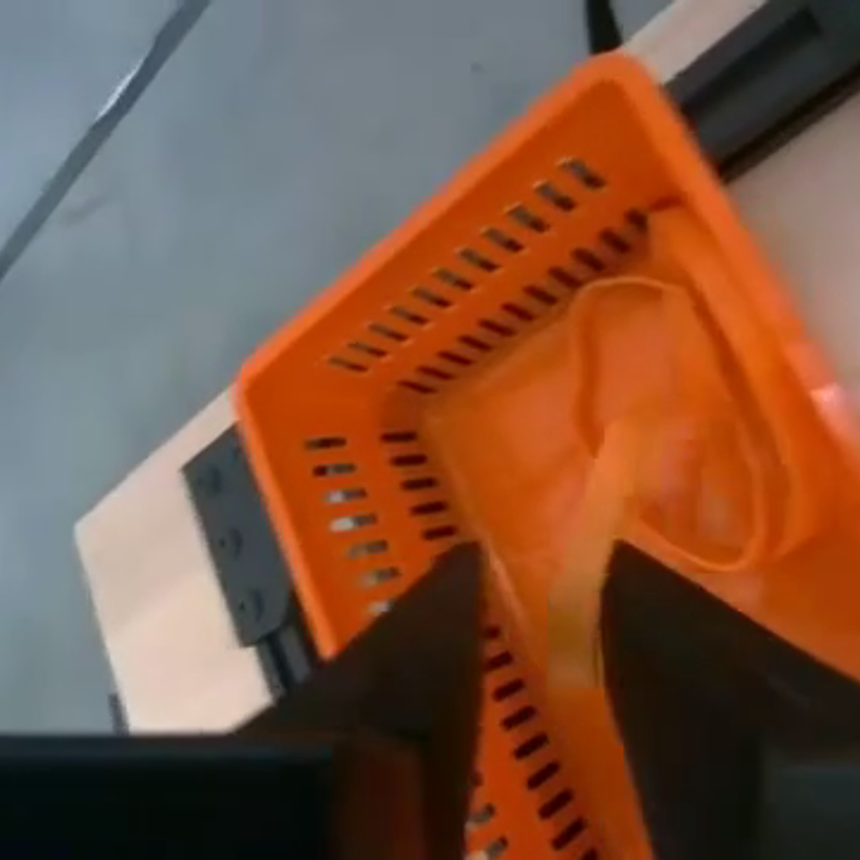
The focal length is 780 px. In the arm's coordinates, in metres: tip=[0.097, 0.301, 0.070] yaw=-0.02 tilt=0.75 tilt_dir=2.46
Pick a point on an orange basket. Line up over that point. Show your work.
Orange basket: pixel (421, 335)
Going straight down, the gripper lands at: (722, 548)
Error right in the picture ≈ -0.060 m
Error up in the picture ≈ 0.049 m
Picture right, in the arm's axes = (cos(yaw), sin(yaw)) = (cos(-0.02), sin(-0.02)) = (1.000, -0.020)
Picture up, in the arm's axes = (-sin(yaw), cos(yaw)) = (0.020, 1.000)
Move = error right × picture right + error up × picture up = -0.060 × (1.000, -0.020) + 0.049 × (0.020, 1.000) = (-0.059, 0.050) m
New position = tip + move = (0.097, 0.301) + (-0.059, 0.050) = (0.038, 0.351) m
Distance to move = √((-0.059)² + 0.050²) = 0.077 m
Lined up to begin with (within 0.02 m)? 0.077 ≥ 0.02, so no
